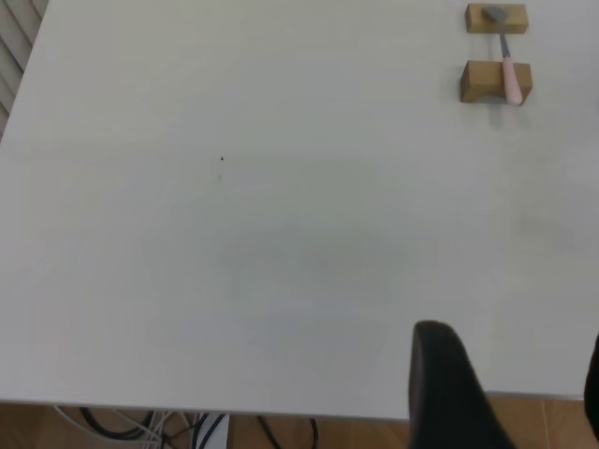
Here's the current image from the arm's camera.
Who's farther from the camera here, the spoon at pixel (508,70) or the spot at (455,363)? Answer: The spoon at pixel (508,70).
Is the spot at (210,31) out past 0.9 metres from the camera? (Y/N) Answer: N.
